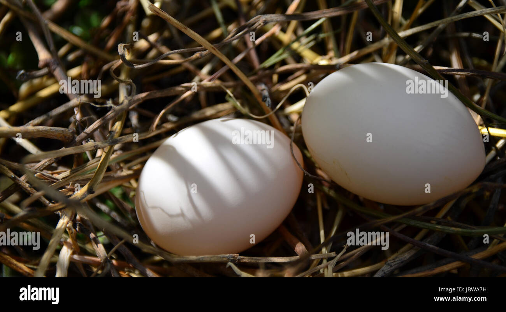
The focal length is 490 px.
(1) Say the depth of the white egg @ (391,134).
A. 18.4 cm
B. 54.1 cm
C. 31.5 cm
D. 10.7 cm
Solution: D.
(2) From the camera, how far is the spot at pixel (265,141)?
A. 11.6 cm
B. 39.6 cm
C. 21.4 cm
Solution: A.
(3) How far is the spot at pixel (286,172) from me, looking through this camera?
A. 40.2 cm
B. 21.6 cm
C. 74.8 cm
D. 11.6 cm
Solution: D.
